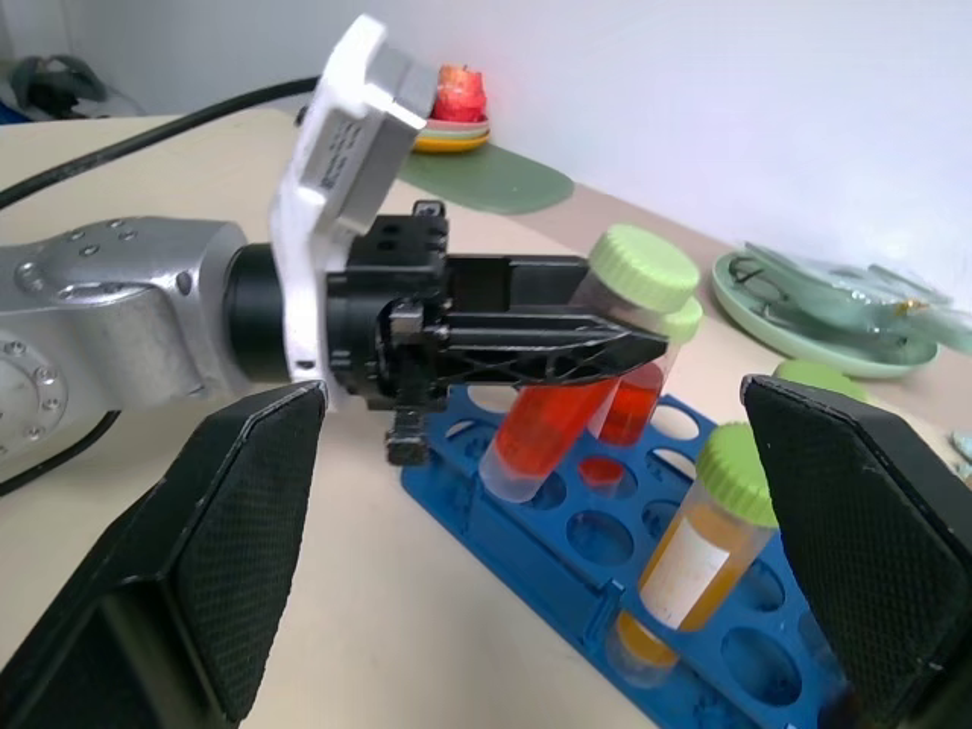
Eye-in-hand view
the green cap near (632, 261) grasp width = 1.3 inches
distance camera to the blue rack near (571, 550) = 9.1 inches
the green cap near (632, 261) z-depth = 7.4 inches
